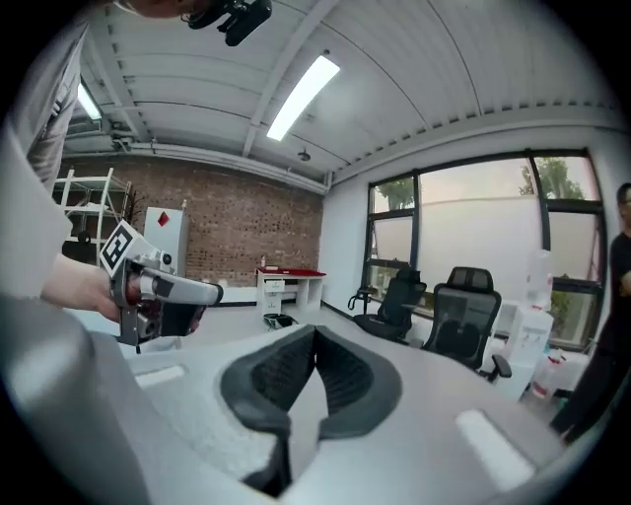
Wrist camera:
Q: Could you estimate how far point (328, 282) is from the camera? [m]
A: ~3.166 metres
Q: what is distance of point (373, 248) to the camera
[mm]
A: ~2733 millimetres
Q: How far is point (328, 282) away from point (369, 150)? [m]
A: ~2.675 metres
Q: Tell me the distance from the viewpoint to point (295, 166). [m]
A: ~2.940 metres
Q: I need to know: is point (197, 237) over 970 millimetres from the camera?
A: Yes
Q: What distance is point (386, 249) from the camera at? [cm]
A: ~250.9 centimetres
